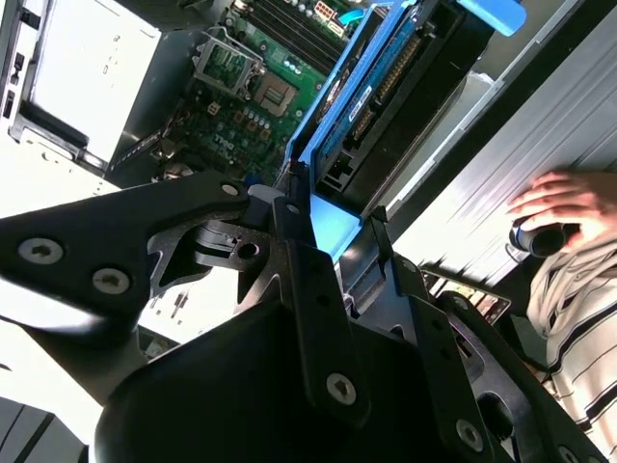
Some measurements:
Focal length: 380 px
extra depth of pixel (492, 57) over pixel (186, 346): 22.4 cm
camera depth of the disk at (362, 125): 14.1 cm
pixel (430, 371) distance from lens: 8.1 cm
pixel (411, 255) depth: 55.9 cm
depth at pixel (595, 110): 44.5 cm
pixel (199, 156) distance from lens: 46.5 cm
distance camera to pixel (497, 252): 54.9 cm
